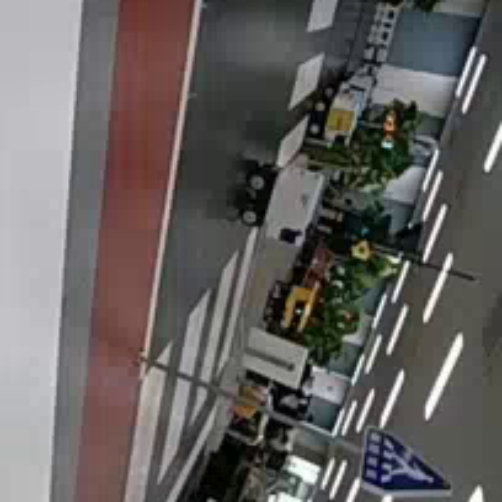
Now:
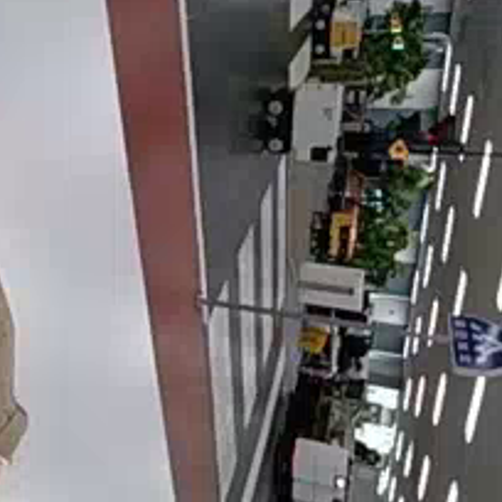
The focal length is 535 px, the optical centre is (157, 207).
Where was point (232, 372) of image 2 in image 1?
[158, 427]
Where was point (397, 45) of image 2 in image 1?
[386, 144]
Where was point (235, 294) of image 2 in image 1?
[177, 354]
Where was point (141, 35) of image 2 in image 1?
[139, 110]
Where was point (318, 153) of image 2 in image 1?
[287, 235]
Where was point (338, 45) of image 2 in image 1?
[332, 129]
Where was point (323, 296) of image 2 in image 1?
[265, 366]
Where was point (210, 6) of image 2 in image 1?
[214, 85]
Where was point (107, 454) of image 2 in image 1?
out of view
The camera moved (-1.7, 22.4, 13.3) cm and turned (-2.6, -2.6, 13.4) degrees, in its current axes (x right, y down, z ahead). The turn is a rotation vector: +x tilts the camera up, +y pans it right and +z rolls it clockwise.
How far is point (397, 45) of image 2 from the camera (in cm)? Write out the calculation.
In image 1: (386, 144)
Lens distortion: small
Without the rotation = (386, 144) rotated by (2.6, 2.6, -13.4) degrees = (393, 62)
Parallax in y = 62 - 45 = 17 px
Pixels from centre = 62 - 207 = -145 px
Depth = (focal length * move down - pixels from centre * move ahead) / parallax = (535 * 22.4 - (-145) * 13.3) / 17 = (11984 - (-1928.5)) / 17 = 13912.5 / 17 = 818.4 cm
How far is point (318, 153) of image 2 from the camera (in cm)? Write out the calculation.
In image 1: (287, 235)
Lens distortion: small
Without the rotation = (287, 235) rotated by (2.6, 2.6, -13.4) degrees = (313, 177)
Parallax in y = 177 - 153 = 24 px
Pixels from centre = 177 - 207 = -30 px
Depth = (focal length * move down - pixels from centre * move ahead) / parallax = (535 * 22.4 - (-30) * 13.3) / 24 = (11984 - (-399)) / 24 = 12383 / 24 = 516.0 cm
